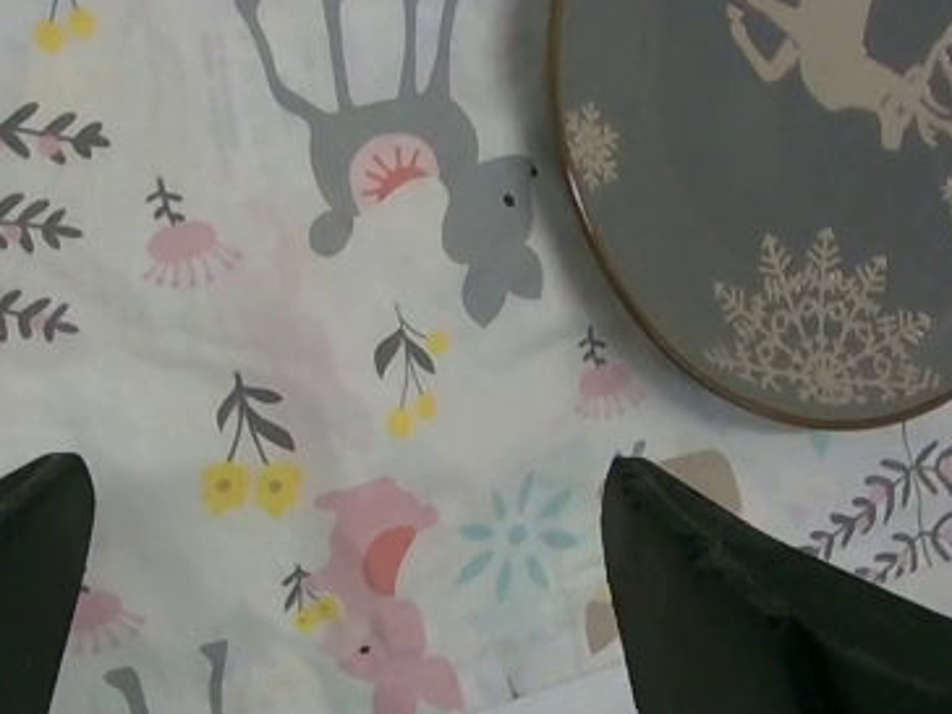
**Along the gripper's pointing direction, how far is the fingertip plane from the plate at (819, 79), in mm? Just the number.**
199

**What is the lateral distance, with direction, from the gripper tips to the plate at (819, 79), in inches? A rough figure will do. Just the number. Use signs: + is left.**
-6

